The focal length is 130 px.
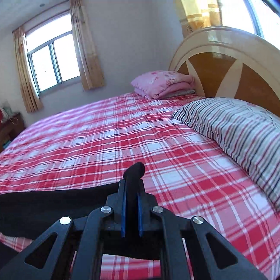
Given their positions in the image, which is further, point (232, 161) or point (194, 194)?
point (232, 161)

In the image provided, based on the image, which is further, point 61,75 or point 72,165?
point 61,75

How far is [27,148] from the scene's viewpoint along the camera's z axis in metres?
0.665

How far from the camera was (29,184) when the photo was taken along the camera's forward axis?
368mm

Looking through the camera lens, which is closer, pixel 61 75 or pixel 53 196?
pixel 53 196

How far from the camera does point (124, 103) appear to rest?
1.046 metres

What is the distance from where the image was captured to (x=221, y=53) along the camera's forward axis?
0.550 m

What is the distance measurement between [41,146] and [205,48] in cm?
125.6

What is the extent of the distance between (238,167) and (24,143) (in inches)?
50.39

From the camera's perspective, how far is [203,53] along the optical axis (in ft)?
2.353

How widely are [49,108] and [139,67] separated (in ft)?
5.903

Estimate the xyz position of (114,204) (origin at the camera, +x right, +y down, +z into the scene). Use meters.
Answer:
(-0.017, 0.045, 0.083)

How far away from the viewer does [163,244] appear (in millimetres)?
51

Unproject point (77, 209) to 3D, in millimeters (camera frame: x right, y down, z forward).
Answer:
(-106, 120, 188)

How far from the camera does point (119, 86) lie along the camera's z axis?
2074 mm

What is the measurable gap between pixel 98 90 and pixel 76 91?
0.400 metres

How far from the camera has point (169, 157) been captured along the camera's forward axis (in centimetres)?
40.2
